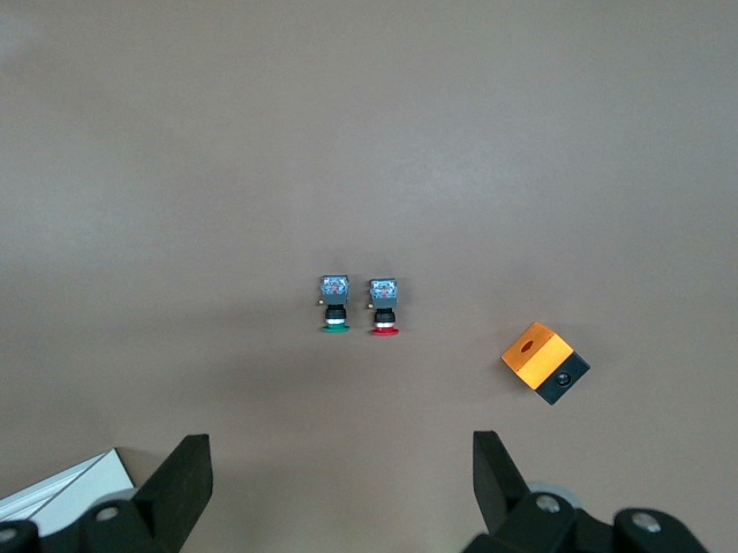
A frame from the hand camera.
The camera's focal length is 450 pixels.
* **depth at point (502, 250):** 626 millimeters
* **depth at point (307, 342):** 648 millimeters
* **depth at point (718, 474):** 662 millimeters
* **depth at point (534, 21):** 584 millimeters
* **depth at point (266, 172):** 617 millimeters
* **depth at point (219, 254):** 633 millimeters
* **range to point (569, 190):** 613 millimeters
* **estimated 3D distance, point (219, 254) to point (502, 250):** 399 millimeters
